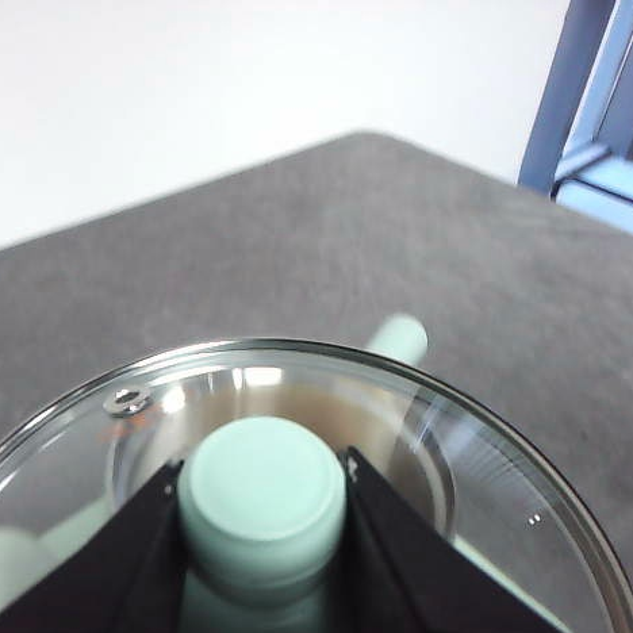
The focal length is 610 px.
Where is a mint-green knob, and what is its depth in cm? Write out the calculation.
Location: (260, 486)
Endpoints: (261, 417), (261, 601)
Apparent span = 601 - 417 = 184 px
Physical span ≈ 3.3 cm
Distance = focal length * physical span / apparent span = 610 * 3.3 / 184 = 10.9 cm
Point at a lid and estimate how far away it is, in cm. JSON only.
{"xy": [61, 474], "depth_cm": 16.7}
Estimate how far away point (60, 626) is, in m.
0.070
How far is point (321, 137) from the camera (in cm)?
92.5
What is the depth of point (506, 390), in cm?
53.1
